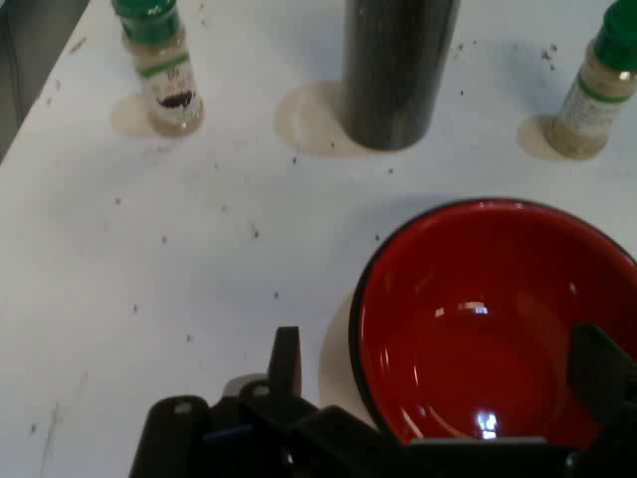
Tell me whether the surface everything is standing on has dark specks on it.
Yes, it does.

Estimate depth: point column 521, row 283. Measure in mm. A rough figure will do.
Somewhere near 346 millimetres.

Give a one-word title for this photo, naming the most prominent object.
Bowl

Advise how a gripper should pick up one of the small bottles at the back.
Grip it gently around the sides and keep it upright.

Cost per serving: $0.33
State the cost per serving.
$0.33

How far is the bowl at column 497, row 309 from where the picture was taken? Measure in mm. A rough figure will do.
Somewhere near 353 millimetres.

